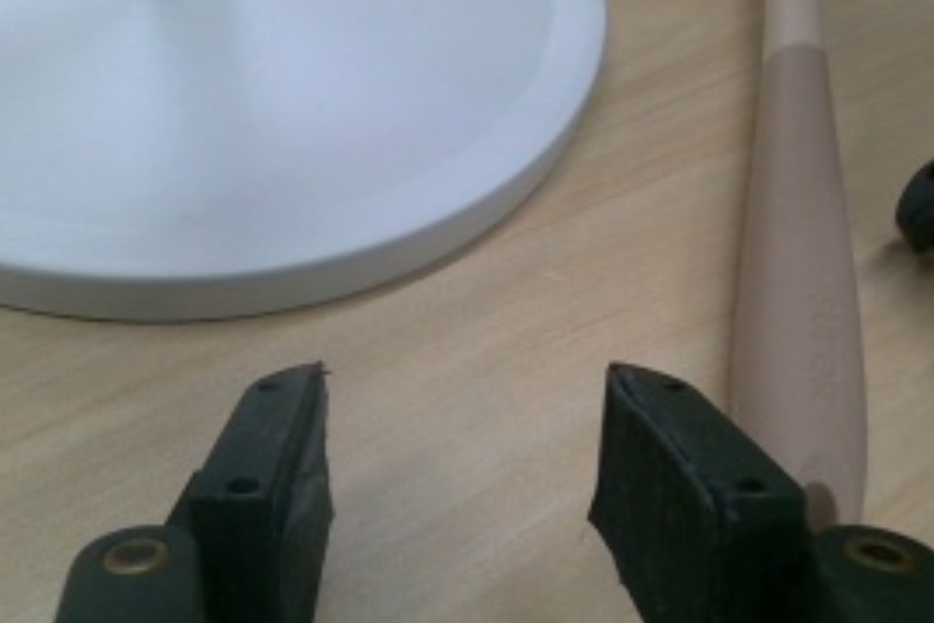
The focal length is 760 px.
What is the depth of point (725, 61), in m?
0.203
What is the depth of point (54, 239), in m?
0.133
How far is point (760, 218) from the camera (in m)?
0.165
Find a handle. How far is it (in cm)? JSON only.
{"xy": [799, 253], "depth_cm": 15.6}
